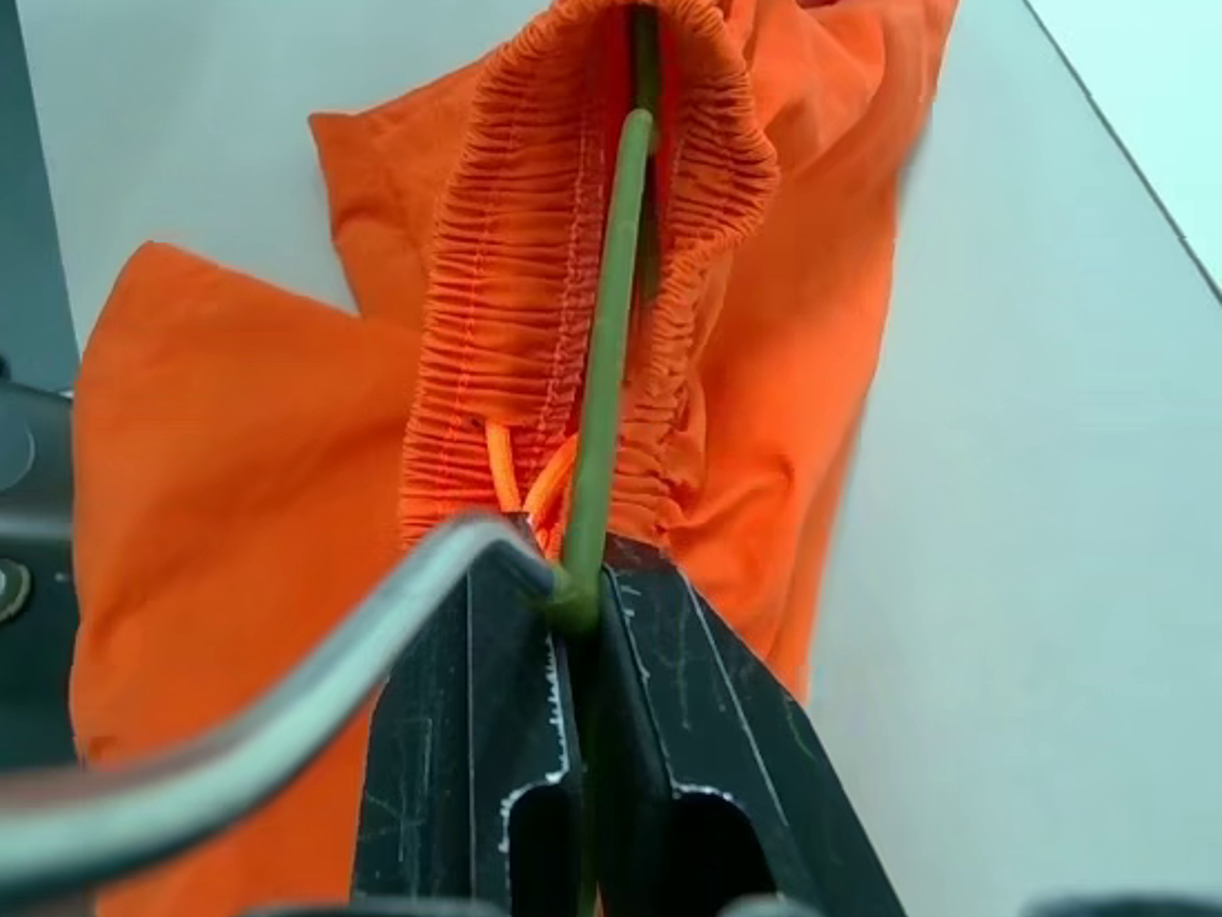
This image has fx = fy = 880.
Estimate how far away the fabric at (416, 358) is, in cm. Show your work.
True span ≈ 25.8 cm
Edge pixels: (85, 358), (875, 358)
Apparent span = 875 - 85 = 790 px
Depth = focal length * true span / apparent span = 880 * 25.8 / 790 = 28.7 cm
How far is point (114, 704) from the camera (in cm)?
26.0
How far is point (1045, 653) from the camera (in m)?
0.268
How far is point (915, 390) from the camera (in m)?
0.299
